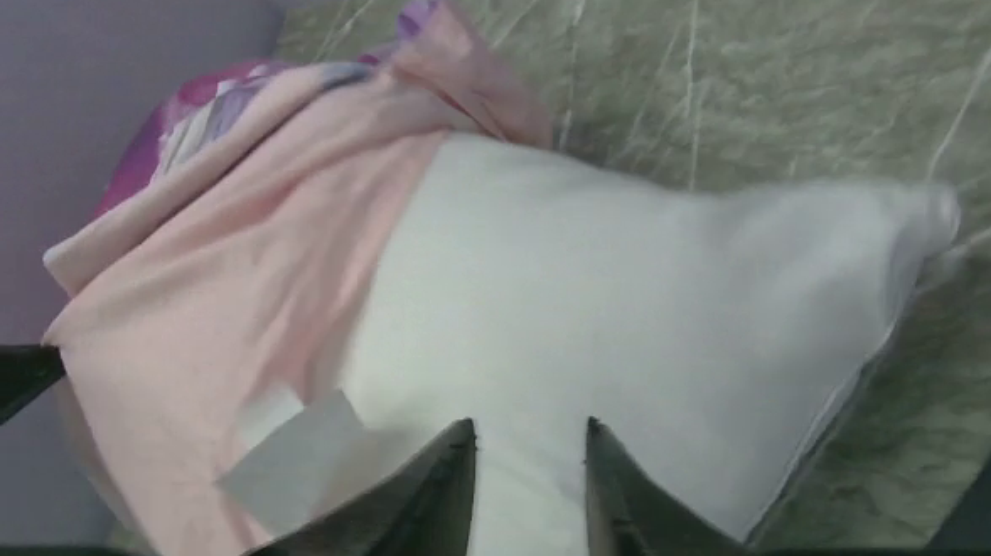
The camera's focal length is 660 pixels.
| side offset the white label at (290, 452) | Left by 100mm |
